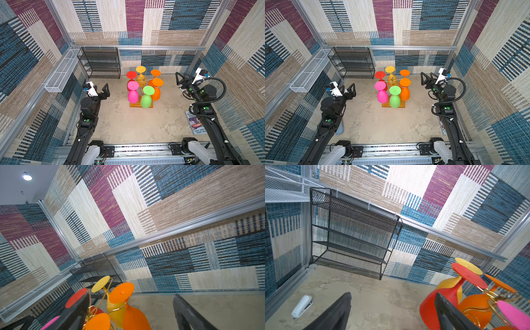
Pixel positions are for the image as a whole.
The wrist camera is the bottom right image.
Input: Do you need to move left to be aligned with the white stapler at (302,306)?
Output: Yes
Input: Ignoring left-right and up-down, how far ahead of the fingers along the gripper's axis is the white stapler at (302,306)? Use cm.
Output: 13.5
